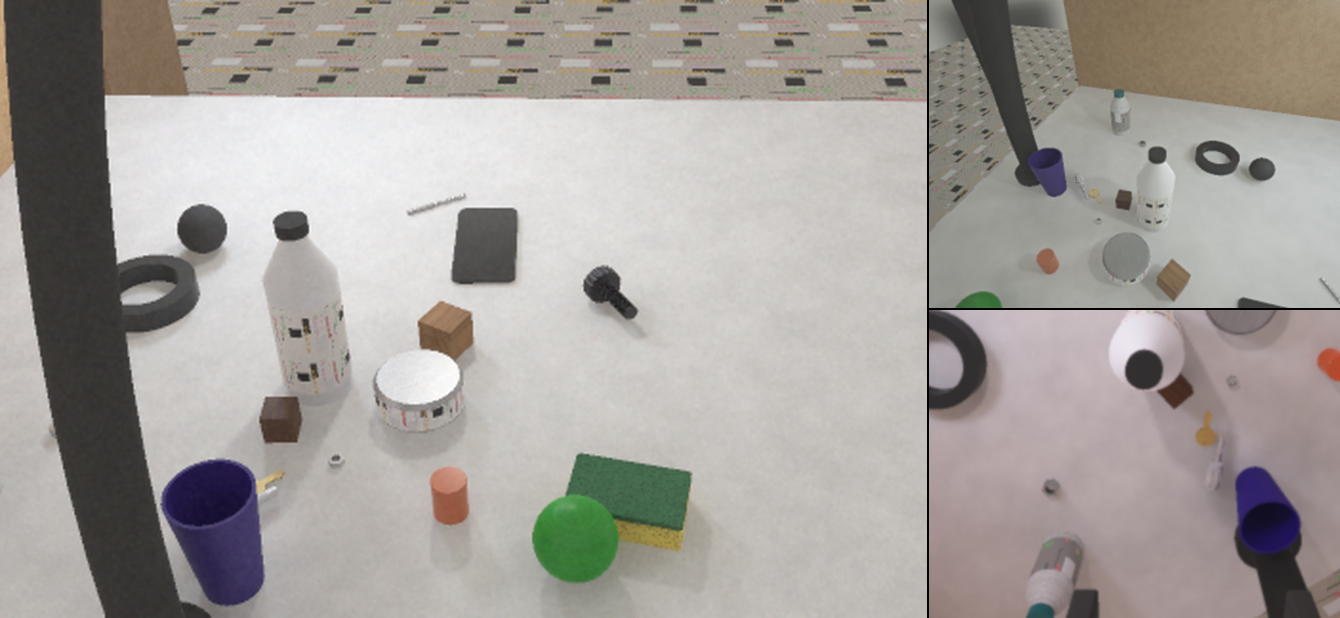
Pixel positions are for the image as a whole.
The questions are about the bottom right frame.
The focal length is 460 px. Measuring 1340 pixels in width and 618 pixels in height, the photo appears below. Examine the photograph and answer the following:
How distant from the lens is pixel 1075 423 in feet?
1.915

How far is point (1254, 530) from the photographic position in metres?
0.555

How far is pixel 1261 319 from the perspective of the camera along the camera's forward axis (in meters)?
0.476

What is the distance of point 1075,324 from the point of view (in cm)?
52.8

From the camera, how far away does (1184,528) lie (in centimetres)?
64.2

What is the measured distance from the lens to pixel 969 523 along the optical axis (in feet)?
2.160

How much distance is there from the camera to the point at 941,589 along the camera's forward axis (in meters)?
0.711

